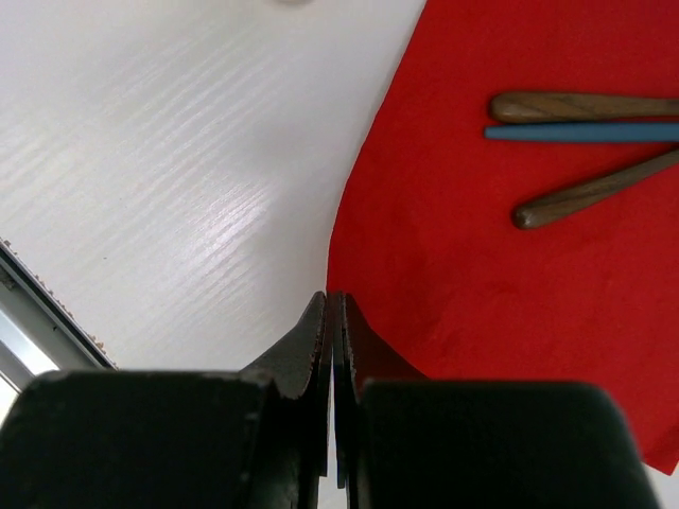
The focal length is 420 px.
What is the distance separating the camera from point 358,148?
6.47 inches

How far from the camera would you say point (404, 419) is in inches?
1.27

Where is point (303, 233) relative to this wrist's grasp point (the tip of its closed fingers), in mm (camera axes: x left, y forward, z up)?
(12, 18, 26)

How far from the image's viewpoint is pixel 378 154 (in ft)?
0.542

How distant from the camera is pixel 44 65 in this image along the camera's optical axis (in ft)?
0.488

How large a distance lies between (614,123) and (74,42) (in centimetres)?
20.6

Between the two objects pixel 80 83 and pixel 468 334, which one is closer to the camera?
pixel 80 83

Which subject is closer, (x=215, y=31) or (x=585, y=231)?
(x=215, y=31)

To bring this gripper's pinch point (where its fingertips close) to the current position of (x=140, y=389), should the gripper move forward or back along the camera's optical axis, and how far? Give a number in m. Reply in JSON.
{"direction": "back", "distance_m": 0.116}

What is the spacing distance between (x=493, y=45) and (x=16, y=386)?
9.18 inches

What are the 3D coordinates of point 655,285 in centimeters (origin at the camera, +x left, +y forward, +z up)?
(-14.0, 18.3, -1.4)

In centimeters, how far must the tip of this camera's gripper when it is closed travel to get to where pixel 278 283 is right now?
3.1

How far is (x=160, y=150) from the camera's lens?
0.157 meters

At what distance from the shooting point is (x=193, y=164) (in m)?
0.159

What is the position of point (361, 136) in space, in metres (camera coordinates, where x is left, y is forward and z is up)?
(-0.008, 0.164, 0.046)

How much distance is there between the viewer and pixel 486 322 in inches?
7.06

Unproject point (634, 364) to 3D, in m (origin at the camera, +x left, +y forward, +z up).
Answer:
(-0.135, 0.188, -0.051)

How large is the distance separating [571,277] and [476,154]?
0.069 metres

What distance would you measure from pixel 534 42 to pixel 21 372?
0.242 m

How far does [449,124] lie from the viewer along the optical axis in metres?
0.165

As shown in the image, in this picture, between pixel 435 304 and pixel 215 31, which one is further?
pixel 435 304

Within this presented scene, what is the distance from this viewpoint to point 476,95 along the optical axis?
0.536 feet

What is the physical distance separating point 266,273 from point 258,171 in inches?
1.60

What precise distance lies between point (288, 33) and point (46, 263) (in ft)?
0.421

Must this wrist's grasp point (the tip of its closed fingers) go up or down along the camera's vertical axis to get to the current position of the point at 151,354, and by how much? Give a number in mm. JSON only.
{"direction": "down", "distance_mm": 23}
